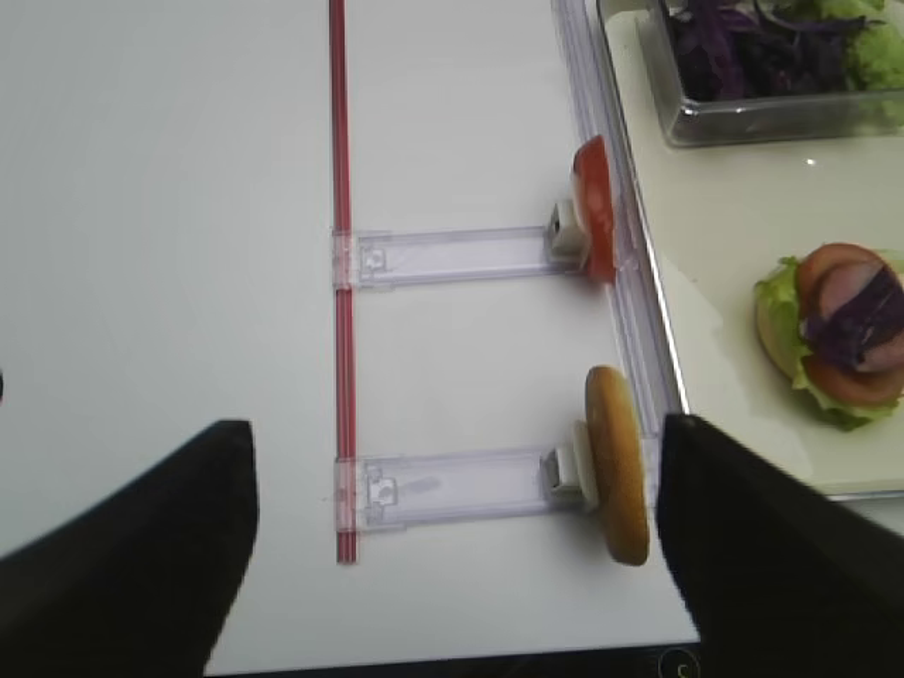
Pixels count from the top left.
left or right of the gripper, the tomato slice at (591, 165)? right
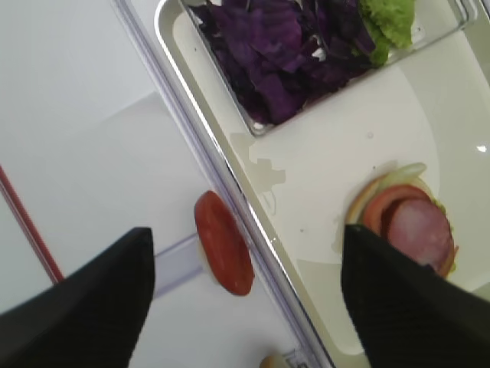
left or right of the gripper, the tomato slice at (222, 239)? left
